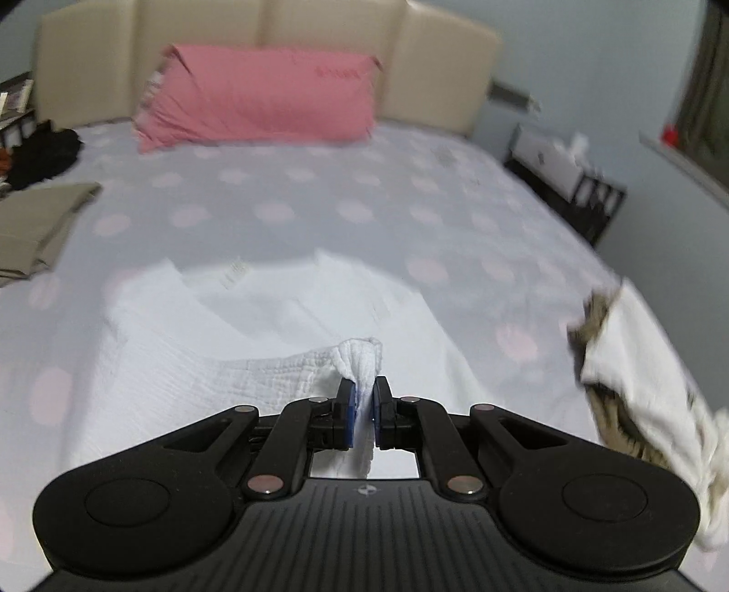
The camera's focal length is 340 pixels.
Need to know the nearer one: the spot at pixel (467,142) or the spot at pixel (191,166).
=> spot at pixel (191,166)
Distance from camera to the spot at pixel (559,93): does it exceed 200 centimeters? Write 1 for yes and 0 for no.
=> 0
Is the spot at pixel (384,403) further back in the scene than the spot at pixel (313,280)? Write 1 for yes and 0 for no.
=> 0
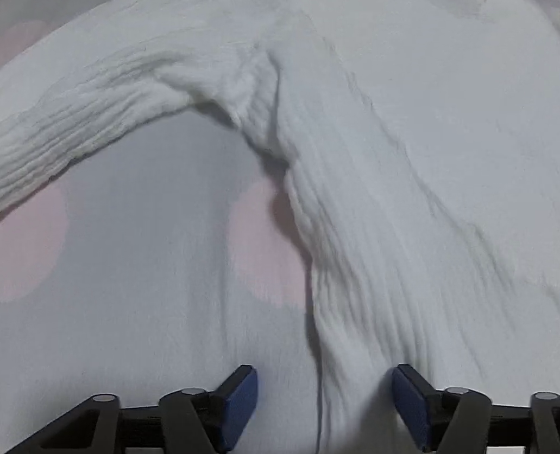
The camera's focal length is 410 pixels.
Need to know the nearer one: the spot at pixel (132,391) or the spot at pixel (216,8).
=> spot at pixel (132,391)
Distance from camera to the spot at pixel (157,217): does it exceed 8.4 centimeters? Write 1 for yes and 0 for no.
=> 1
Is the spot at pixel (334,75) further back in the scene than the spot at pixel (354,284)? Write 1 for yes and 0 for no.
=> 1
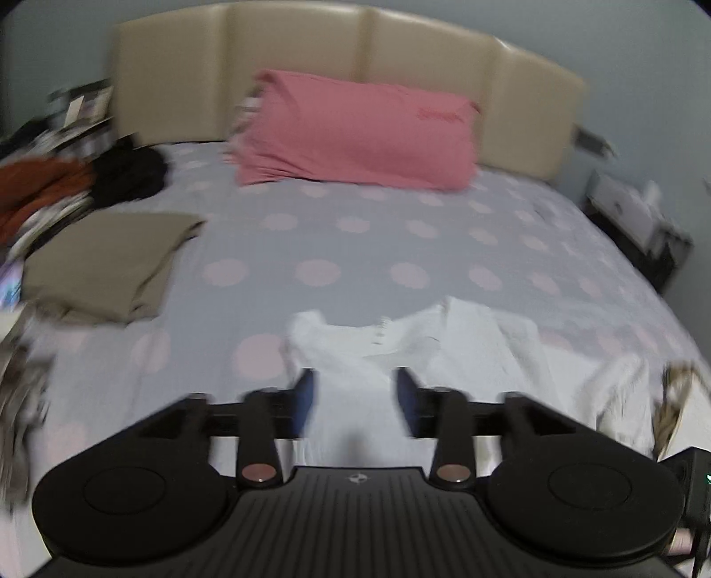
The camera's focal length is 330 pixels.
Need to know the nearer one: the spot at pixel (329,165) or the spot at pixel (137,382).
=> spot at pixel (137,382)
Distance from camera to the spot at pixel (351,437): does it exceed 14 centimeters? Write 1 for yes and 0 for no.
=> 1
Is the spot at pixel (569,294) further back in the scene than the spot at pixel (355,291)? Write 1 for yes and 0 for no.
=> 1
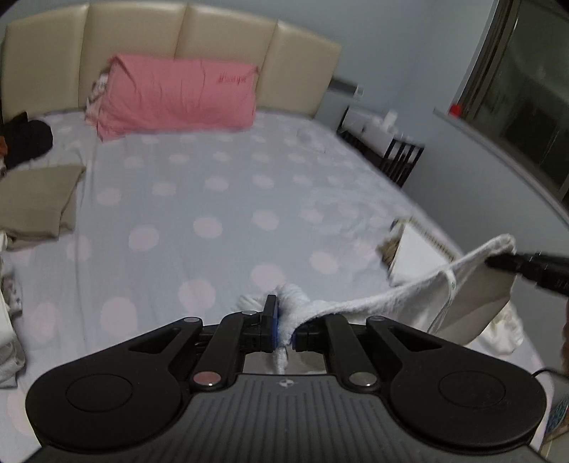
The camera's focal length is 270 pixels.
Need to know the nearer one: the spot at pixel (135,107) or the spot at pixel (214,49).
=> spot at pixel (135,107)
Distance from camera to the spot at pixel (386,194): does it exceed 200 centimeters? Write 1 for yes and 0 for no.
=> 0
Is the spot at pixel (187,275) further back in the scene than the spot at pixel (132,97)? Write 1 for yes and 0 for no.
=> 0
